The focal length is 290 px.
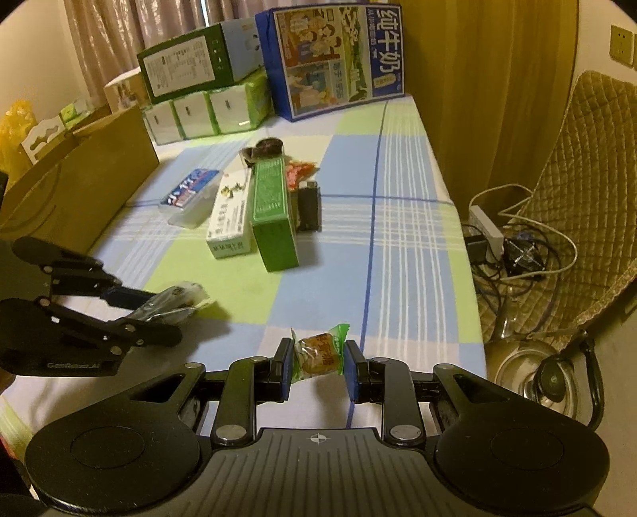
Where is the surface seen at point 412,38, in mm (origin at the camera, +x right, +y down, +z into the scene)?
(220, -546, 498)

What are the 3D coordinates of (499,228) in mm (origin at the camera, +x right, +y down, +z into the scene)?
(544, -141, 764)

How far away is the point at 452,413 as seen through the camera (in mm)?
66

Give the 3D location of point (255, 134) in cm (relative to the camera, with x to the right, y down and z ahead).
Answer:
(-11.4, -26.3, 50.3)

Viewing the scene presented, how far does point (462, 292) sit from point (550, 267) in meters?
0.584

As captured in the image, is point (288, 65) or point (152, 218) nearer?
point (152, 218)

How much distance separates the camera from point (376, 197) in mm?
336

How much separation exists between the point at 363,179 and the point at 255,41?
1.460 ft

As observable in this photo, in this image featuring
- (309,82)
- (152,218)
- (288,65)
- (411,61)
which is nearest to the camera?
(152,218)

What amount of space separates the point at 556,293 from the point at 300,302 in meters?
0.662

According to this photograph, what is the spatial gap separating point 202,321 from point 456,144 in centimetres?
76.5

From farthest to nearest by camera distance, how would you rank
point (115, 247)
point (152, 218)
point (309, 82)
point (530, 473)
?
point (309, 82) → point (152, 218) → point (115, 247) → point (530, 473)

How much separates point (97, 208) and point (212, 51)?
33.5 cm

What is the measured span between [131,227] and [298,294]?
28.8cm

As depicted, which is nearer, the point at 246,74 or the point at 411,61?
the point at 246,74

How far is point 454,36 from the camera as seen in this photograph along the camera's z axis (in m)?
0.468

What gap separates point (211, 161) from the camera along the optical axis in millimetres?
455

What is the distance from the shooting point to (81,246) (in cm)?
32.9

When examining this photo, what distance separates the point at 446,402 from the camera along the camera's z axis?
0.236 feet

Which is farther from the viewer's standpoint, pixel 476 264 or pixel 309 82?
pixel 476 264

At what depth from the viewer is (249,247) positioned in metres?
0.294

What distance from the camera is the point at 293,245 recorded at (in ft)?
0.846

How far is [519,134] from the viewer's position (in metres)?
0.620
